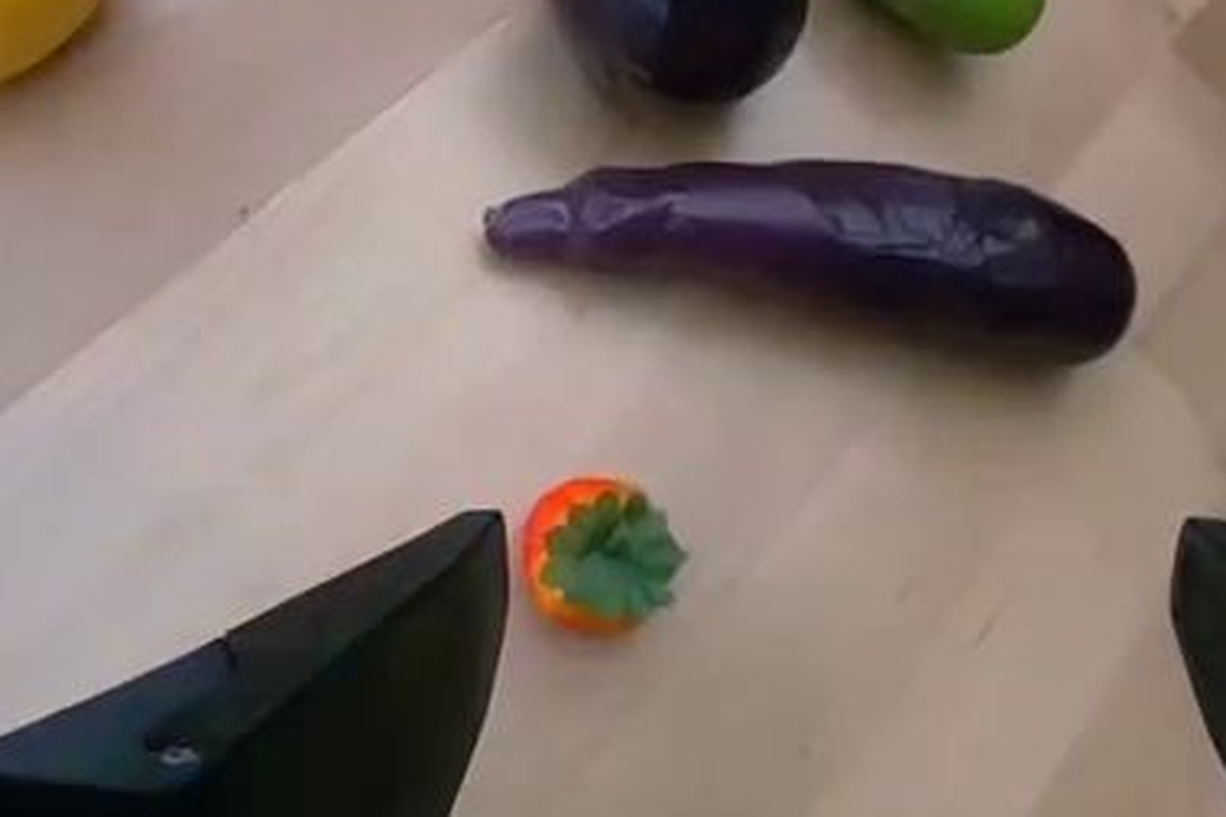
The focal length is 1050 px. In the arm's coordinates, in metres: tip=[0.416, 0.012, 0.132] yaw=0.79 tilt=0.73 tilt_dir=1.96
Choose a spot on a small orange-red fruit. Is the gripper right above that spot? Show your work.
Small orange-red fruit: pixel (601, 552)
Going straight down, the gripper lands at: (573, 663)
Error right in the image ≈ 0.001 m
Error up in the image ≈ 0.021 m
Image right, in the arm's axes = (cos(yaw), sin(yaw)) = (cos(0.79), sin(0.79)) = (0.704, 0.710)
Image up, in the arm's axes = (-sin(yaw), cos(yaw)) = (-0.710, 0.704)
Move = error right × image right + error up × image up = 0.001 × (0.704, 0.710) + 0.021 × (-0.710, 0.704) = (-0.014, 0.015) m
New position = tip + move = (0.416, 0.012) + (-0.014, 0.015) = (0.402, 0.027) m
Distance to move = √((-0.014)² + 0.015²) = 0.021 m
Lined up (within 0.02 m)? 0.021 ≥ 0.02, so no
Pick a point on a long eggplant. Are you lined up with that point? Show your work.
Long eggplant: pixel (815, 251)
Going straight down, the gripper lands at: (573, 663)
Error right in the image ≈ 0.047 m
Error up in the image ≈ 0.093 m
Image right, in the arm's axes = (cos(yaw), sin(yaw)) = (cos(0.79), sin(0.79)) = (0.704, 0.710)
Image up, in the arm's axes = (-sin(yaw), cos(yaw)) = (-0.710, 0.704)
Move = error right × image right + error up × image up = 0.047 × (0.704, 0.710) + 0.093 × (-0.710, 0.704) = (-0.033, 0.099) m
New position = tip + move = (0.416, 0.012) + (-0.033, 0.099) = (0.383, 0.111) m
Distance to move = √((-0.033)² + 0.099²) = 0.104 m
Lined up (within 0.02 m)? 0.104 ≥ 0.02, so no
